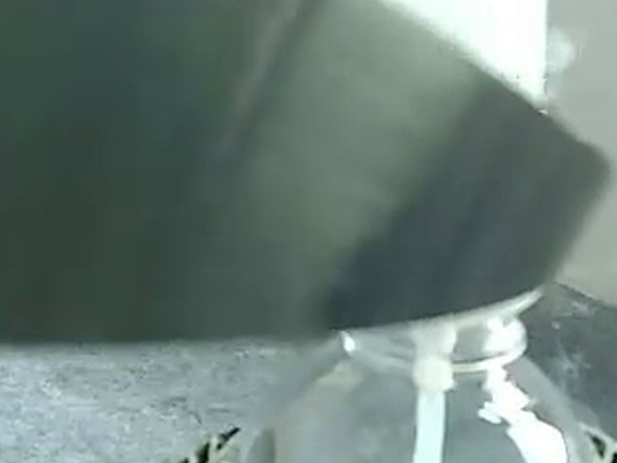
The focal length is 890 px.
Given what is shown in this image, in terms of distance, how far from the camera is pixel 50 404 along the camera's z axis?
309 mm

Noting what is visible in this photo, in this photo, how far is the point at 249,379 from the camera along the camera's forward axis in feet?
1.132

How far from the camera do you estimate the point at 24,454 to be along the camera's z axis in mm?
288

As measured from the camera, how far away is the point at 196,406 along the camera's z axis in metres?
0.325

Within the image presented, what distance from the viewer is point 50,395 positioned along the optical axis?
313 millimetres

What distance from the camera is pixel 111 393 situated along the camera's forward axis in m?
0.321

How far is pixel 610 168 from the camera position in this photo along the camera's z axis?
1.455 feet

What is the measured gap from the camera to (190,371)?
0.341m
